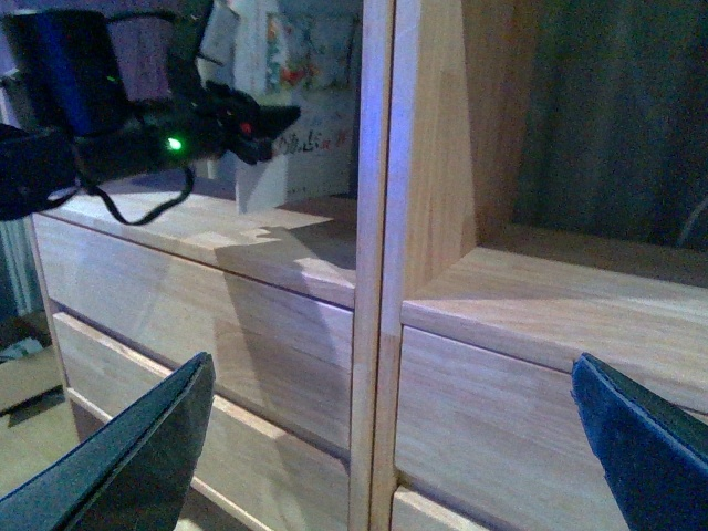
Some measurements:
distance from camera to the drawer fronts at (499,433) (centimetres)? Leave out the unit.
32.4
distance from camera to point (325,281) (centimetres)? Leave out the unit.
38.3
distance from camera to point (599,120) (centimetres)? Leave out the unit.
56.6
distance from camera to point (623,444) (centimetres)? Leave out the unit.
8.4
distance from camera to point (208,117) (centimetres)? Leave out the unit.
36.8
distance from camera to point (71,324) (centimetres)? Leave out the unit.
70.3
